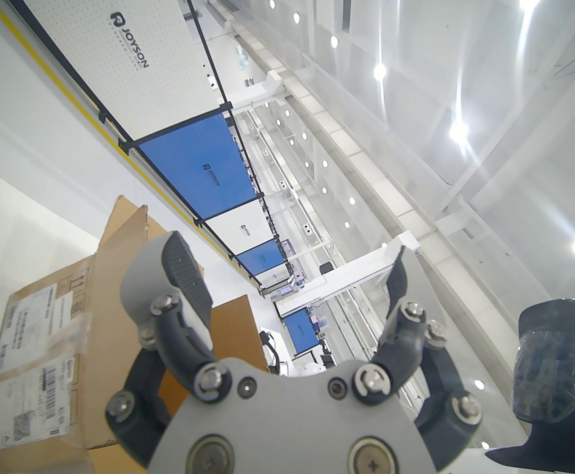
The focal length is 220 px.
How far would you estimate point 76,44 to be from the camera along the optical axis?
1.37m

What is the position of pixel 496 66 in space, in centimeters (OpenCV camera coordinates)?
(322.7, -272.9, 300.0)

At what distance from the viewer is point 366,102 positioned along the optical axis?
5.67 meters

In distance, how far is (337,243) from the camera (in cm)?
778.7

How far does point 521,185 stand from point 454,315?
130.52 inches

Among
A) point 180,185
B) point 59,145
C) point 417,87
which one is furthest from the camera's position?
point 417,87

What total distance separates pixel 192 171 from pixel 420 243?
17.325ft

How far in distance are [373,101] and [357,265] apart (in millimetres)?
4391

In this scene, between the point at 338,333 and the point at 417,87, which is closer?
the point at 417,87

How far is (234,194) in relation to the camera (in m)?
3.18

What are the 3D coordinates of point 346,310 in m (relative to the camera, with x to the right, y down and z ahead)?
(1.885, 2.615, 7.616)

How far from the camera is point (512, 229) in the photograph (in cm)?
386.1

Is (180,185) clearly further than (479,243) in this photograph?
No

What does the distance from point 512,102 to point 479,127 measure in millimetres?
656

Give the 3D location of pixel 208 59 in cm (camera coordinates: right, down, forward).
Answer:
(-75.1, -155.7, 180.3)

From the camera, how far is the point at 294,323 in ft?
21.62

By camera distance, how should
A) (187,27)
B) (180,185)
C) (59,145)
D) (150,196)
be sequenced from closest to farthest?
(59,145)
(187,27)
(150,196)
(180,185)

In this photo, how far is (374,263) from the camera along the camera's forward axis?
19.402 ft

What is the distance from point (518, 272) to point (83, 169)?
6680 mm

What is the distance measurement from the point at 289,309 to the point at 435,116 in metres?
5.87

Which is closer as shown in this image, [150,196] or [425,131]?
[150,196]

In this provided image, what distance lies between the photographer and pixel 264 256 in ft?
16.02

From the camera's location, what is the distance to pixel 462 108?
3780 mm
